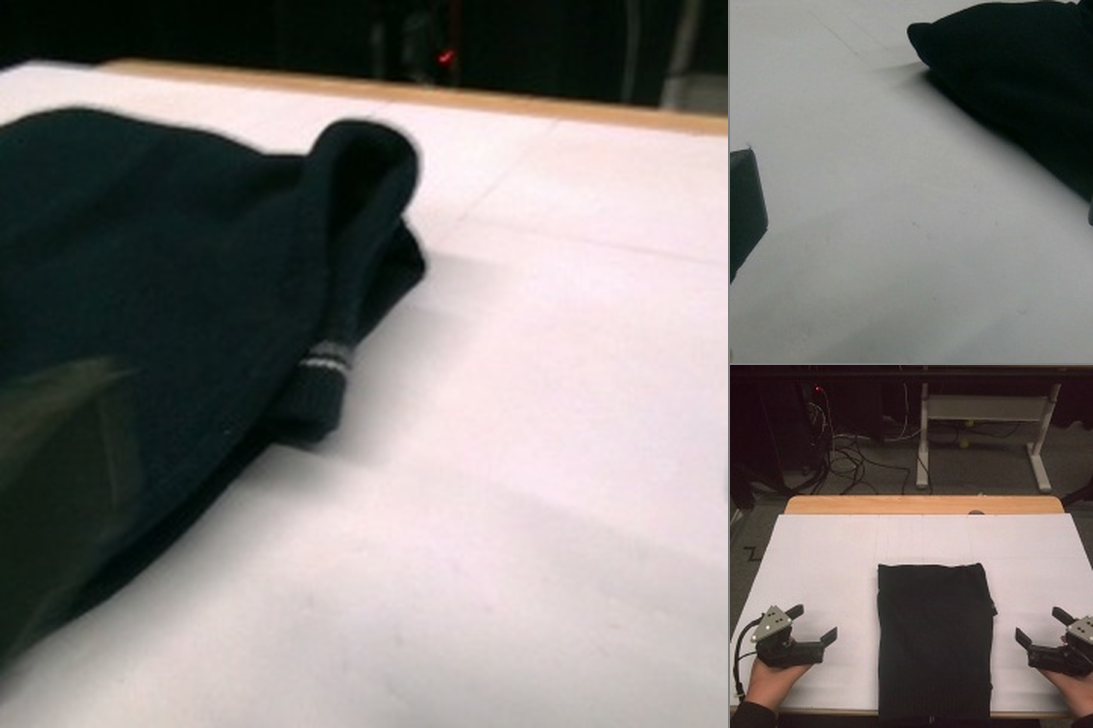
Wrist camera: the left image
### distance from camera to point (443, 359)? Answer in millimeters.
Maybe 222 mm.

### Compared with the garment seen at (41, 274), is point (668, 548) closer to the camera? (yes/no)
Yes

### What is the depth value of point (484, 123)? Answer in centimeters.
40.7 cm.

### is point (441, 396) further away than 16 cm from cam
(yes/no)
Yes

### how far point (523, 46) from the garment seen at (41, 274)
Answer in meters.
About 1.684 m, straight-line.

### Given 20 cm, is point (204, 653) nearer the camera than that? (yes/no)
Yes

